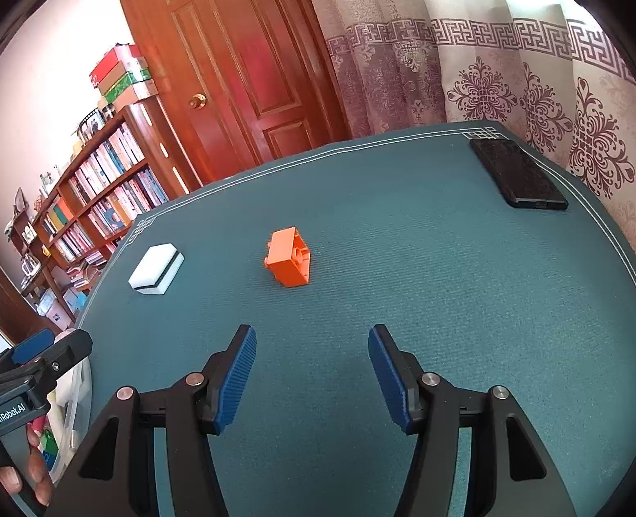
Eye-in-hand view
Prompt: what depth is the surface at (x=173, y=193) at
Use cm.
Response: Approximately 94.1 cm.

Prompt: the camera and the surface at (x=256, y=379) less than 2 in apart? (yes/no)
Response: no

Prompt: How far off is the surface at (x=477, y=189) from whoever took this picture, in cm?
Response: The surface at (x=477, y=189) sits about 21.0 cm away.

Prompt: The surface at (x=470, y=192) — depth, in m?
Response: About 0.210 m.

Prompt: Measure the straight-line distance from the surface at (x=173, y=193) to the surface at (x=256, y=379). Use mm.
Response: Just about 1056 mm.

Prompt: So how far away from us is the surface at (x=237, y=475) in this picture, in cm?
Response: About 9.8 cm from the camera.

